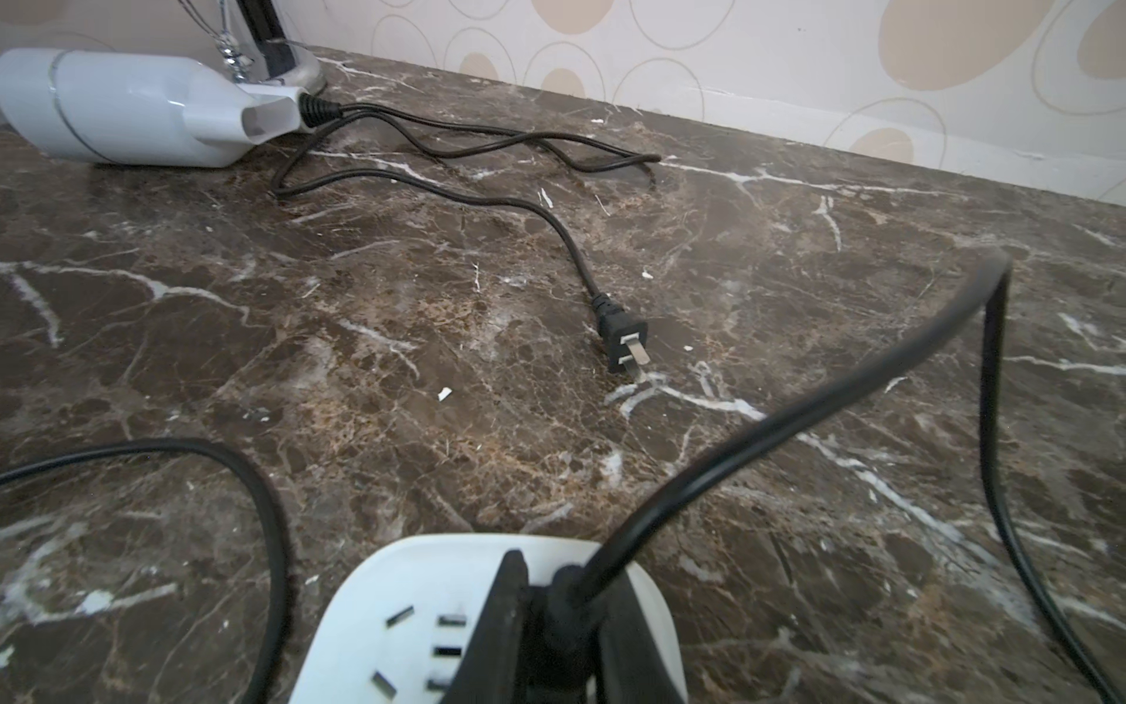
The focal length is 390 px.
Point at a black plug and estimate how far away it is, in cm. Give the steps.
Location: (623, 331)
Edge pixels: (603, 341), (647, 331)
Size in the image = √((647 − 603)² + (341 − 331)²) = 45 px
Real size ≈ 2.1 cm
Depth = focal length × real size ÷ size in the image = 390 × 2.1 ÷ 45 = 18.2 cm
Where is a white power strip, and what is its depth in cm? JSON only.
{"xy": [408, 602], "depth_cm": 10.6}
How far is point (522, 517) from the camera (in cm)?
15.2
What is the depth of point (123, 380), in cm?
18.5
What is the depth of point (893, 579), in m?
0.14
